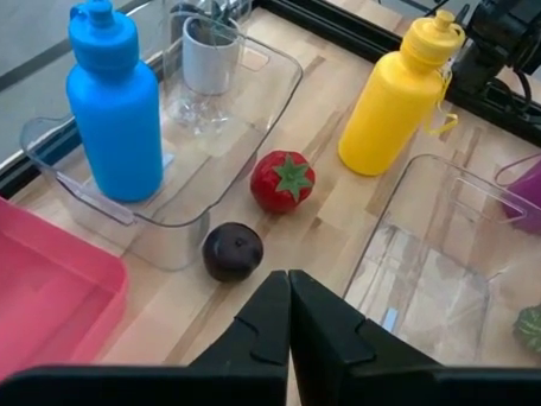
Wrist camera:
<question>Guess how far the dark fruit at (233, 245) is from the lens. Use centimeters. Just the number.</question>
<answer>34.9</answer>
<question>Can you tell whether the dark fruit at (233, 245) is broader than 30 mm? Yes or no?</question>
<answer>Yes</answer>
